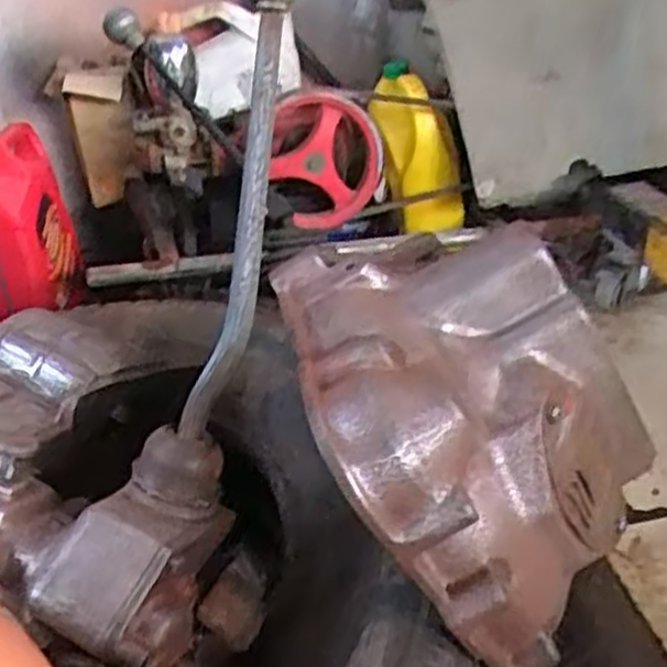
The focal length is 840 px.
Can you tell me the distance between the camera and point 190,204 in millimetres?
1280

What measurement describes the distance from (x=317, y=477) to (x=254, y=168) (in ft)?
1.001

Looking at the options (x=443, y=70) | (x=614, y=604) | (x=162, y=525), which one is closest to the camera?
(x=162, y=525)

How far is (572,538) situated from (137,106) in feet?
2.917

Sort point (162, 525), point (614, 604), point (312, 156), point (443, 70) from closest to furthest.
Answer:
point (162, 525) → point (614, 604) → point (312, 156) → point (443, 70)

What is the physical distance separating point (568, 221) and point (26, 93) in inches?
33.07

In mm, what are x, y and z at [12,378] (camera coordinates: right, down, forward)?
(-267, 37, 690)

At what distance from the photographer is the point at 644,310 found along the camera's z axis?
46.16 inches

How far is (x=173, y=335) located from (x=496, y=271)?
1.371 feet

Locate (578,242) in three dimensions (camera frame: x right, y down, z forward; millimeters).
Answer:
(376, -140, 1303)

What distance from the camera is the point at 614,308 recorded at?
1.156 m

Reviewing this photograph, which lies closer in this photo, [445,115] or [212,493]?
[212,493]

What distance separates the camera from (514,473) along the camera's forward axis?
55.3 cm

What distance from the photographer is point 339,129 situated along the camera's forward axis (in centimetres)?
112.4

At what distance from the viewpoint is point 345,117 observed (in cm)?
111.0

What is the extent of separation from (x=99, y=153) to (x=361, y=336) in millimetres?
839

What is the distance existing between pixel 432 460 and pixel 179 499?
0.550ft

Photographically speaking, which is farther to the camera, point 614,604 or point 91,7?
point 91,7

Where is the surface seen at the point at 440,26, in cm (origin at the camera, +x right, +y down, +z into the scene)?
(14.7, -42.0, 115.2)

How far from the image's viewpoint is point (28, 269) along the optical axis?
3.708 ft

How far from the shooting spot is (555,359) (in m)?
0.596

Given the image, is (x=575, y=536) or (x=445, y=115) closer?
(x=575, y=536)

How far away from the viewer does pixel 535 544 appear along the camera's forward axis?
0.571 meters
